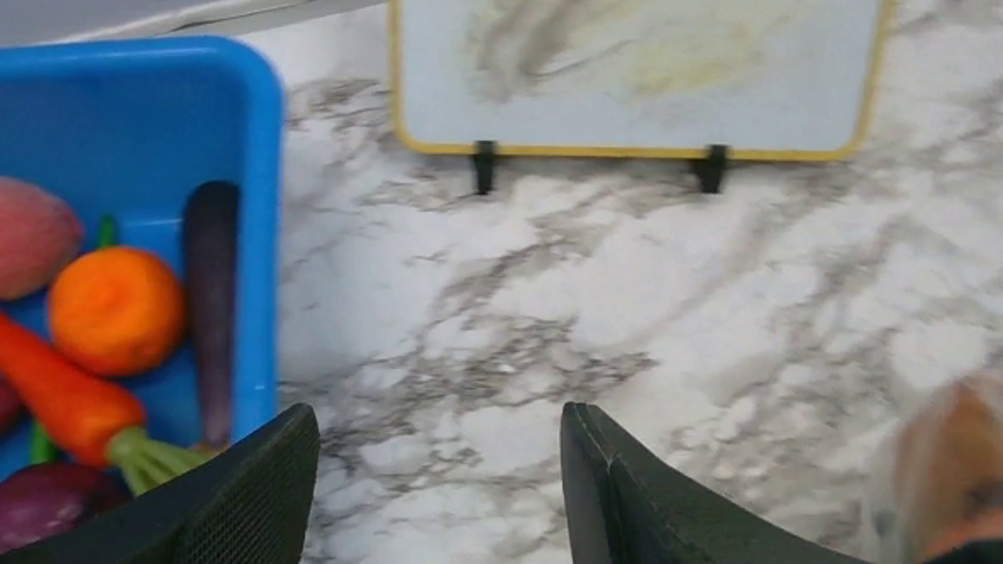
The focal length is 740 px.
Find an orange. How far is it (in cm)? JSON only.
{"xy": [116, 293], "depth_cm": 39.6}
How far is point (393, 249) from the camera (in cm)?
47.4
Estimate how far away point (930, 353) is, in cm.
44.7
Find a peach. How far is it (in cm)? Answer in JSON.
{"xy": [0, 229], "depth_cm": 40.5}
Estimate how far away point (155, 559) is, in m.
0.073
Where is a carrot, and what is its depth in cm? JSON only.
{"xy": [90, 412], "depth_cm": 37.4}
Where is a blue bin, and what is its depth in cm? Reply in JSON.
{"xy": [121, 122], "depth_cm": 40.7}
